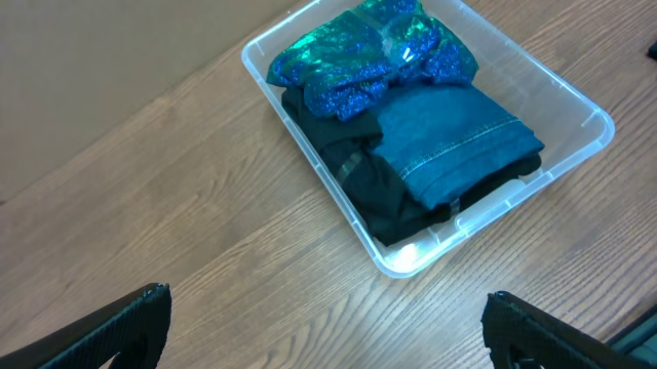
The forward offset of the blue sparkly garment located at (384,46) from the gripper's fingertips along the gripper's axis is 37 cm.
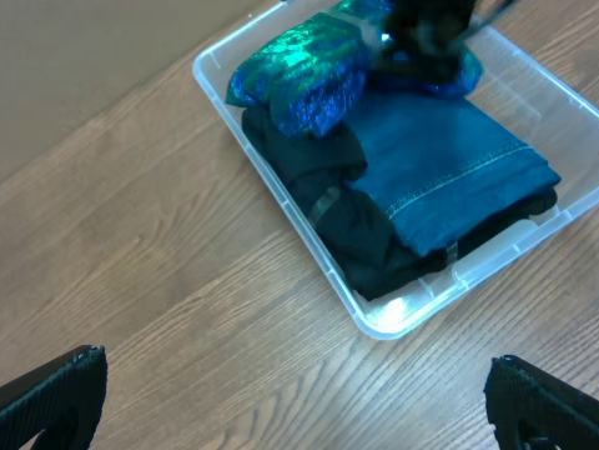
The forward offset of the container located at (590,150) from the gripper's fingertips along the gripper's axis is 29 cm.
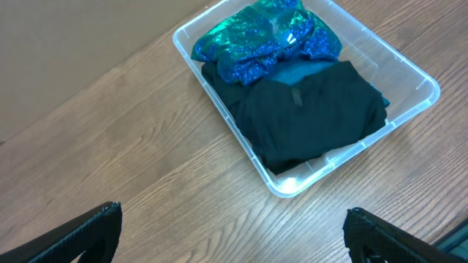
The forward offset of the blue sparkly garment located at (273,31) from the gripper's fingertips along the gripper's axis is 37 cm.
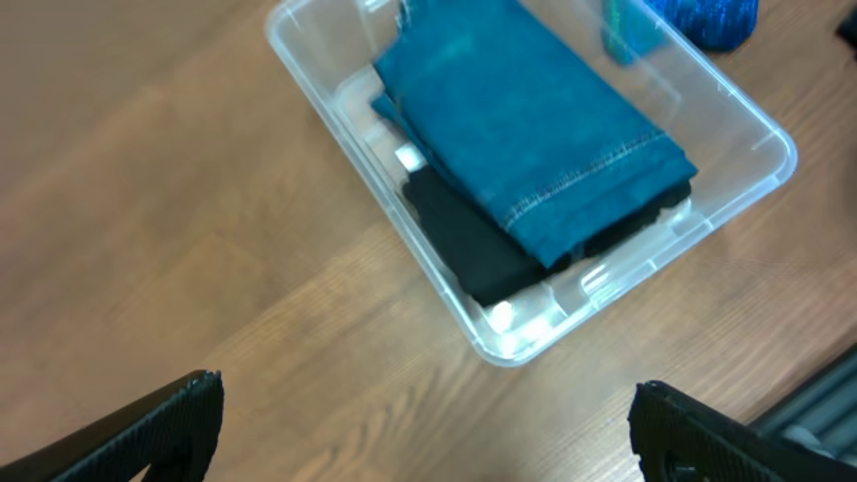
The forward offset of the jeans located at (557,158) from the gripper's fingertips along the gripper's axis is 30 cm.
